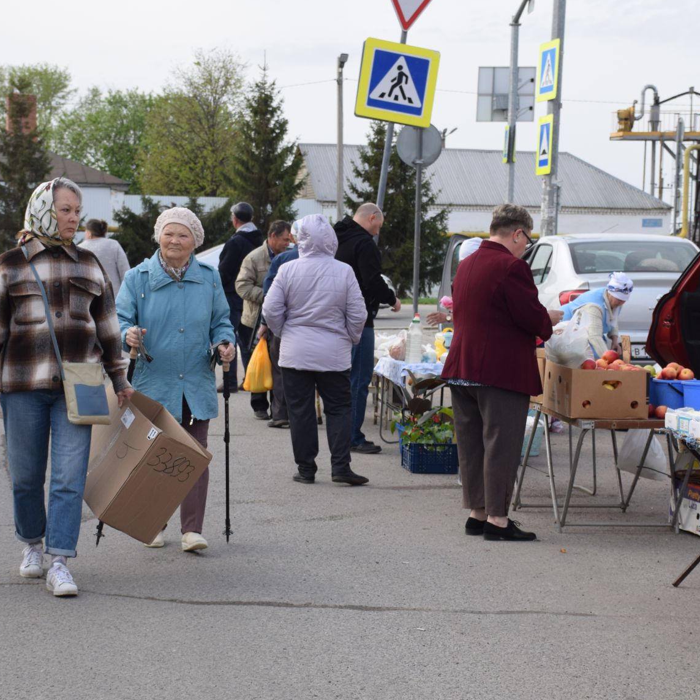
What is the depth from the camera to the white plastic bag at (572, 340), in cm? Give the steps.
Edges: (577, 311), (577, 368)
True span across the view ≈ 34.2 cm
Apparent span = 368 − 311 = 57 px
Focal length ≈ 1260 px
Depth = focal length × true span / apparent span = 1260 × 34.2 / 57 = 756.0 cm
